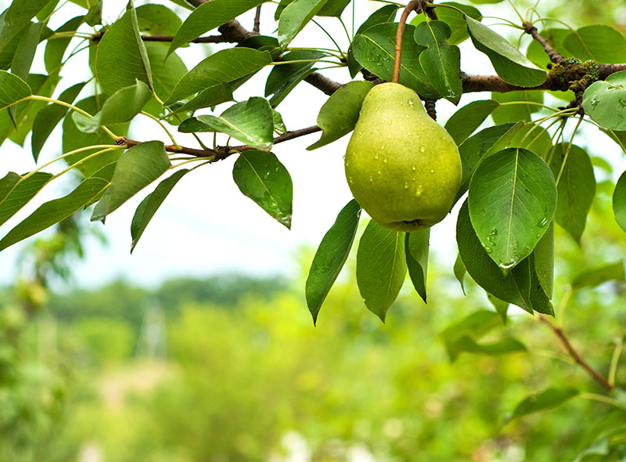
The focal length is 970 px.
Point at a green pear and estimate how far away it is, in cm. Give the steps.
Pixel: (401, 161)
Edge pixels: (379, 84), (420, 229)
Apparent span = √((420 - 379)² + (229 - 84)²) = 151 px
Physical span ≈ 8.6 cm
Depth = focal length × physical span / apparent span = 970 × 8.6 / 151 = 55.2 cm
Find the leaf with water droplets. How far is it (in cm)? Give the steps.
Pixel: (511, 204)
Edge pixels: (505, 272), (517, 148)
Apparent span = √((517 - 505)² + (272 - 148)²) = 125 px
Physical span ≈ 7.2 cm
Depth = focal length × physical span / apparent span = 970 × 7.2 / 125 = 55.9 cm
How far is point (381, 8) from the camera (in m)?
0.680
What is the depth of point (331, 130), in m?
0.585
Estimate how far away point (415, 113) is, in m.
0.569
